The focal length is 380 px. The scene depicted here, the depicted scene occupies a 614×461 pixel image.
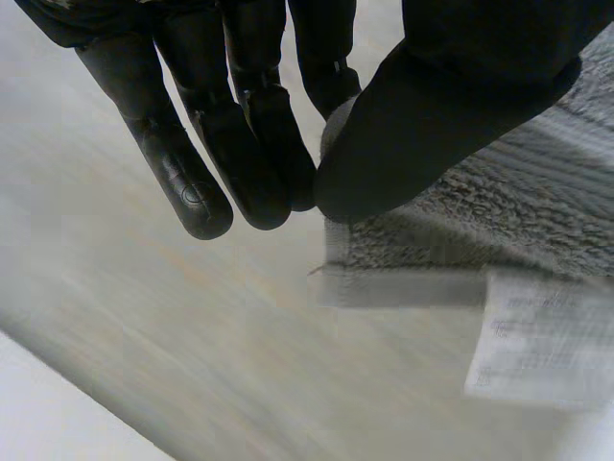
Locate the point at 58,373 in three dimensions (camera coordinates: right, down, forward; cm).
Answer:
(-37.0, 20.7, 55.3)

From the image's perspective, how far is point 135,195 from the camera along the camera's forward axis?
585 mm

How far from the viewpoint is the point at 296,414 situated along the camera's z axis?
1.730 ft

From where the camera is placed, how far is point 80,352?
556mm

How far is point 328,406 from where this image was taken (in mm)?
527

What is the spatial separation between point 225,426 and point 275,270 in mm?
232

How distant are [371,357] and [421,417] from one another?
0.10 meters

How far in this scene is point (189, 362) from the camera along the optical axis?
21.43 inches

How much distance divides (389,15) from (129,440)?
766 millimetres

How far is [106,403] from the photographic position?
54.4 cm

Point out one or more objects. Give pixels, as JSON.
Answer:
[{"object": "sewn-in label", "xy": [542, 340]}]

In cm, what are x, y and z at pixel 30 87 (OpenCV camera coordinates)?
(-46.0, -24.2, 61.8)

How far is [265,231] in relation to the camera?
1.857 feet

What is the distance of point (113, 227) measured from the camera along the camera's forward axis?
22.82 inches

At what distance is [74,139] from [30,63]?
0.16 meters
